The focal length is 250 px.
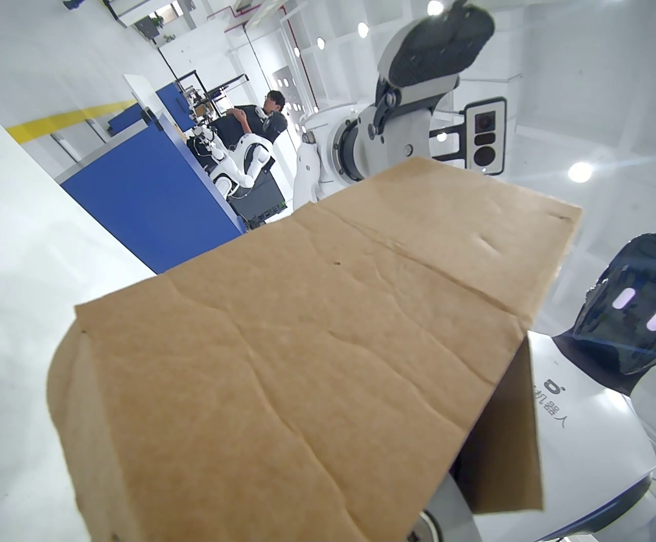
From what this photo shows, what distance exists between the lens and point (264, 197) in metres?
5.995

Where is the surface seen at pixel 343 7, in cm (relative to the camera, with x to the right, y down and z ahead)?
(59.1, -661.9, 556.9)

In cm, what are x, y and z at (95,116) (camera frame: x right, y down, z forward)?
(-207.4, -148.9, 209.1)

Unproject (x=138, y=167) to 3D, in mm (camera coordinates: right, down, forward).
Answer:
(-622, -378, 814)

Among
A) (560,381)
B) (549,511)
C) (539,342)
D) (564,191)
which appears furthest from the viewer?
(564,191)

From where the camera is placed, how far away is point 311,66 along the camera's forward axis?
21.066 ft

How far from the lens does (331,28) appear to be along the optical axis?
19.955ft

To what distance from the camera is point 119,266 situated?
436mm

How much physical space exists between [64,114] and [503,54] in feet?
25.636

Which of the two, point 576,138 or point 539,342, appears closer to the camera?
point 539,342

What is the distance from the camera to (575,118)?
4547mm

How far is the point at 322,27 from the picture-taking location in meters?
6.052

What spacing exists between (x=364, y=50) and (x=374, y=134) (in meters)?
8.484

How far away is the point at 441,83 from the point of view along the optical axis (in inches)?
5.68

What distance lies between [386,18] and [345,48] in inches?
47.02

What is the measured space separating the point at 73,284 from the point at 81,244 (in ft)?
0.290

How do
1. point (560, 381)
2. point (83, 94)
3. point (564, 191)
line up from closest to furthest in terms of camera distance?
point (560, 381), point (83, 94), point (564, 191)

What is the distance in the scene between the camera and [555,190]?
5.367 meters

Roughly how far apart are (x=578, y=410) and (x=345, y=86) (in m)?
8.527

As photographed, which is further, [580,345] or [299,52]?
[299,52]

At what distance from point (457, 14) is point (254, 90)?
770.6 centimetres

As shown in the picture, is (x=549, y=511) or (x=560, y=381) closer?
(x=549, y=511)

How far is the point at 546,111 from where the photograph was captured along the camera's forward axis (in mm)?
5033
